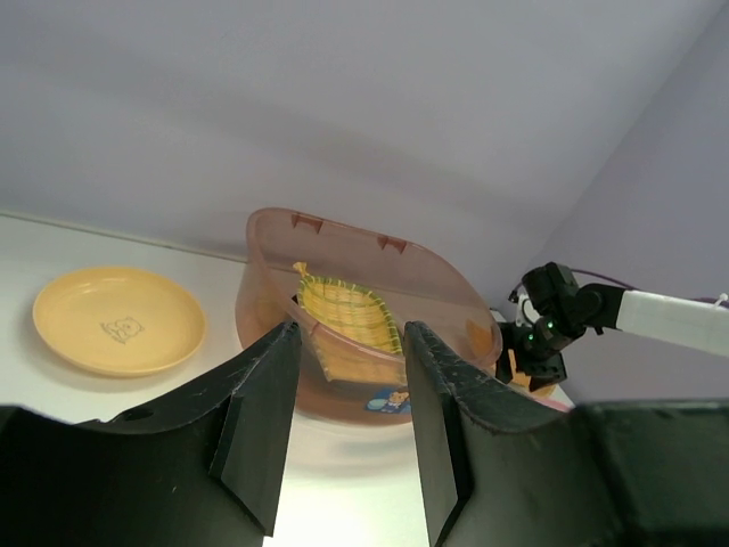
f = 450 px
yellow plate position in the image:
<119, 319>
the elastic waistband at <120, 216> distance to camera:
Not in this picture
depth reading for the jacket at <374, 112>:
Not visible
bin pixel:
<443, 296>
